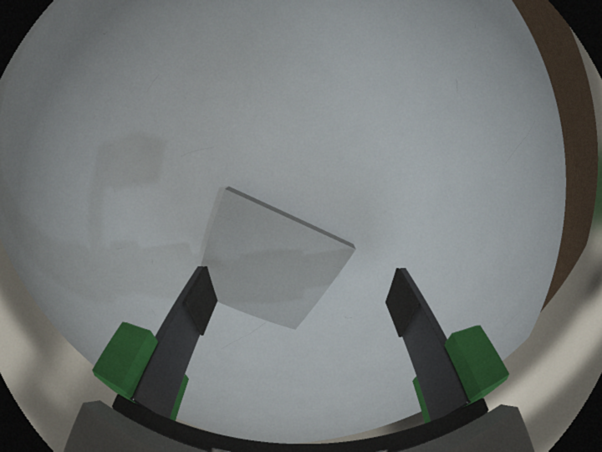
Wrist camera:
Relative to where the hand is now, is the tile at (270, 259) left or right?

left

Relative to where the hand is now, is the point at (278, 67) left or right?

left

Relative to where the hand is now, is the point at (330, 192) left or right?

right

